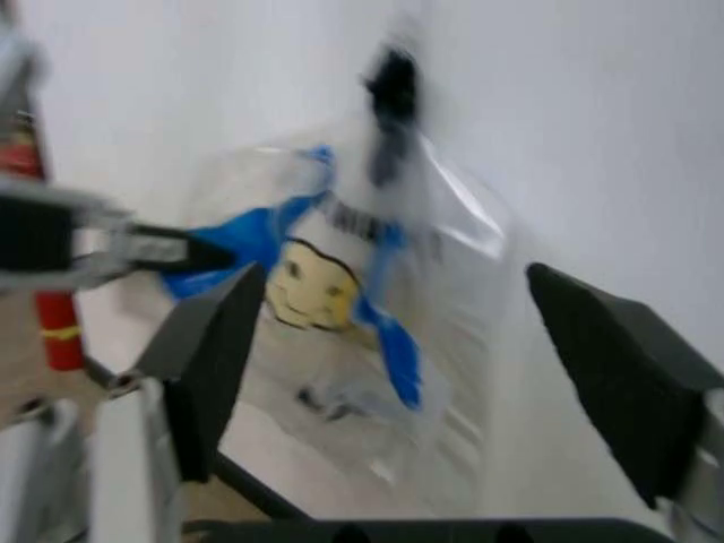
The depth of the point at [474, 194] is 39.6 centimeters.
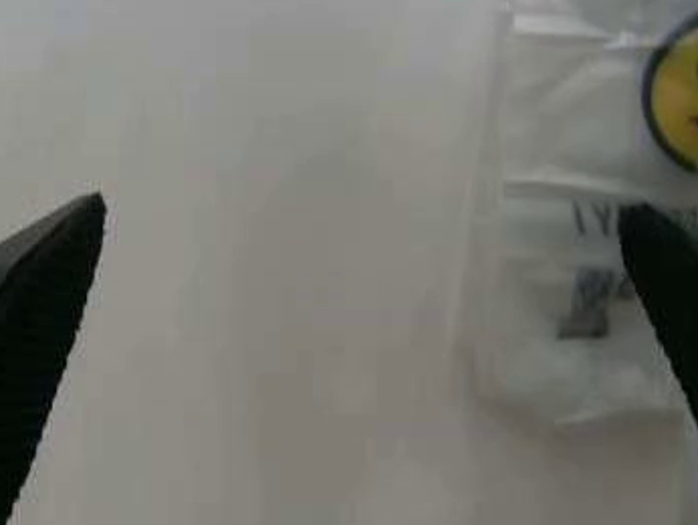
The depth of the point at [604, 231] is 50.3 centimeters.
